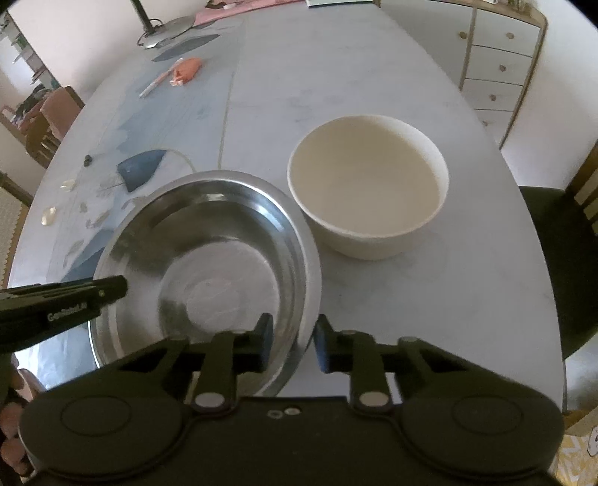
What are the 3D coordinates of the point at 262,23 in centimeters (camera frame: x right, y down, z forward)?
(-7.2, -52.8, 46.9)

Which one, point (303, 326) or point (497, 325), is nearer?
point (303, 326)

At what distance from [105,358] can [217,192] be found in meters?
0.15

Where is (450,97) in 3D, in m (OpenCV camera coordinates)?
(0.203, -0.204, 0.275)

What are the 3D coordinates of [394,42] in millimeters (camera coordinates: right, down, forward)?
(171, -364, 349)

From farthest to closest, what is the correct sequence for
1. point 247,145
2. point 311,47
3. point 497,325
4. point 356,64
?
point 311,47, point 356,64, point 247,145, point 497,325

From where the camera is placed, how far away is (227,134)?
1.020 ft

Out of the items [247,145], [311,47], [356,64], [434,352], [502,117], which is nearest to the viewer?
[434,352]

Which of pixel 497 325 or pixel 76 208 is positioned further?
pixel 76 208

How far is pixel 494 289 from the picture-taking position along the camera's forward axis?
0.18 meters

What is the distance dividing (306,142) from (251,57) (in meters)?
0.34

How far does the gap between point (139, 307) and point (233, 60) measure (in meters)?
0.45

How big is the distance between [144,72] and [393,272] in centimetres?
69.6

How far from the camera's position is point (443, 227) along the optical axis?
0.21m

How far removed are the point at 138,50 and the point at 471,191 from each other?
3.330 ft

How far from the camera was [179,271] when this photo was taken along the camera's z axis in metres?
0.21

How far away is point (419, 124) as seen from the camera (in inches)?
10.38

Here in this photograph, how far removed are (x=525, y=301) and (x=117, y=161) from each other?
0.53 m

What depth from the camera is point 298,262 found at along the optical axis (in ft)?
0.52

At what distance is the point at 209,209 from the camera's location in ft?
0.66

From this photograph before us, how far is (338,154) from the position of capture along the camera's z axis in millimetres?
216

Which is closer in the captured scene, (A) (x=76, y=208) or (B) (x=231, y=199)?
(B) (x=231, y=199)

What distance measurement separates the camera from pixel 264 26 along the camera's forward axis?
1.501ft
